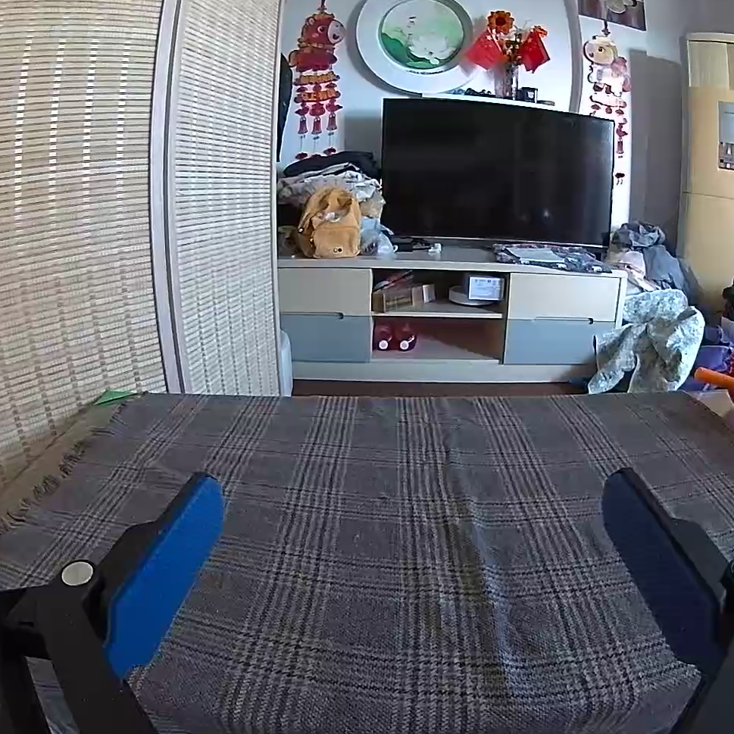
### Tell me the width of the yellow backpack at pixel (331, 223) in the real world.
22.9 cm

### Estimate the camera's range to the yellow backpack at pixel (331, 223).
163.5 cm

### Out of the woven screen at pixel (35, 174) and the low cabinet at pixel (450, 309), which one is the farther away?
the low cabinet

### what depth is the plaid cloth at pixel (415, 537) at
41.6 cm

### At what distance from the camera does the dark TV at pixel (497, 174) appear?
193.5 cm

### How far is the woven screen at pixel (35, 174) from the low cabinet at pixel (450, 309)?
146.7 cm

